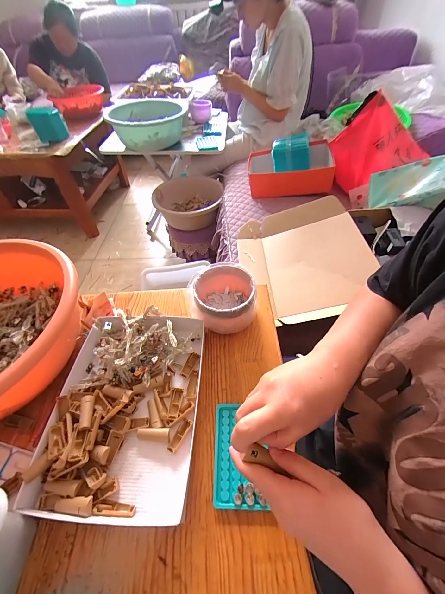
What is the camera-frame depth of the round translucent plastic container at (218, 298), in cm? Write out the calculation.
Opposite edges: (222, 263), (222, 334)
Real size parallel to the image plane ≈ 14.0 cm
Size in pixels = 334 - 263 = 71 px
Focal length ≈ 250 px
Depth = focal length · real size / size in pixels = 250 · 14.0 / 71 = 49.3 cm
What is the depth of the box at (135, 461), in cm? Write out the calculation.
Opposite edges: (110, 316), (110, 525)
Real size parallel to the image plane ≈ 33.1 cm
Size in pixels = 525 - 316 = 209 px
Depth = focal length · real size / size in pixels = 250 · 33.1 / 209 = 39.6 cm
